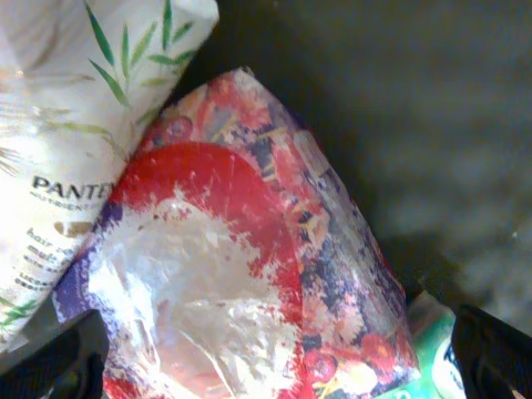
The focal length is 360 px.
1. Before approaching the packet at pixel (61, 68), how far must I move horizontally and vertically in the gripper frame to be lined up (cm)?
left: 6 / up: 6
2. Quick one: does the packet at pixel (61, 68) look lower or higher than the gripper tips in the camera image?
higher
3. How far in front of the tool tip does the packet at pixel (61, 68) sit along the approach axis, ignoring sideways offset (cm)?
3
